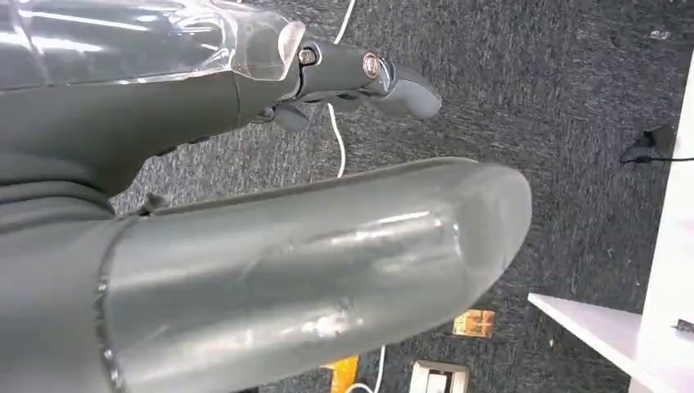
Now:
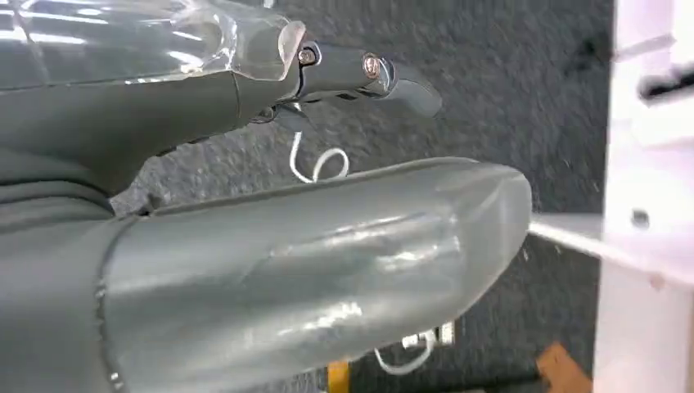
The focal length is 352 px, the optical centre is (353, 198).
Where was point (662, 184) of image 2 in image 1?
out of view
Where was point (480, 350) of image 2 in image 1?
out of view
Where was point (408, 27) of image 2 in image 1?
[466, 90]
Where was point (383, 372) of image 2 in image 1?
out of view
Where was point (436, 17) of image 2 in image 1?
[496, 85]
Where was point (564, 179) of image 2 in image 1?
[603, 269]
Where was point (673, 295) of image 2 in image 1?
out of view
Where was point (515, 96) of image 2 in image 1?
[564, 175]
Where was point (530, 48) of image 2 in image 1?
[587, 130]
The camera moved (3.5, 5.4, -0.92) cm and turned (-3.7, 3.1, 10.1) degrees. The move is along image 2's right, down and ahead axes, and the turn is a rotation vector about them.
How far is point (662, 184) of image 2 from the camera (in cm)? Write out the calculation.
Match in image 1: out of view, so can't triangulate
Depth ≈ 68.6 cm
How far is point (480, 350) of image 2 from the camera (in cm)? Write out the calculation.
Match in image 1: out of view, so can't triangulate
Depth ≈ 78.2 cm
